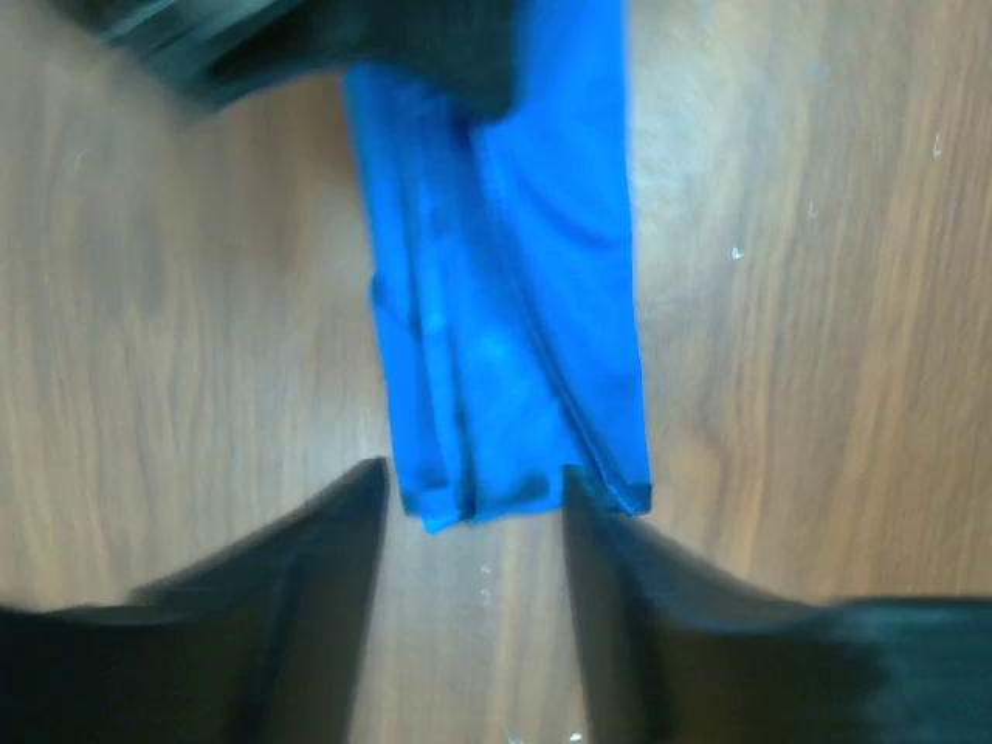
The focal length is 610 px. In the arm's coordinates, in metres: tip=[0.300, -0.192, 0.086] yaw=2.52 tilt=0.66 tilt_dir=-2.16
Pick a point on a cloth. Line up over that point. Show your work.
Cloth: at (501, 217)
Going straight down, the gripper lands at: (485, 412)
Offset right in the image ≈ 0.005 m
Offset up in the image ≈ 0.067 m
Image right, in the arm's axes = (cos(yaw), sin(yaw)) = (cos(2.52), sin(2.52)) = (-0.813, 0.582)
Image up, in the arm's axes = (-sin(yaw), cos(yaw)) = (-0.582, -0.813)
Move = offset right × image right + offset up × image up = 0.005 × (-0.813, 0.582) + 0.067 × (-0.582, -0.813) = (-0.043, -0.052) m
Target = tip + move = (0.300, -0.192) + (-0.043, -0.052) = (0.257, -0.244) m
Distance to move = √((-0.043)² + (-0.052)²) = 0.067 m
Lined up to begin with (within 0.02 m)? 0.067 ≥ 0.02, so no
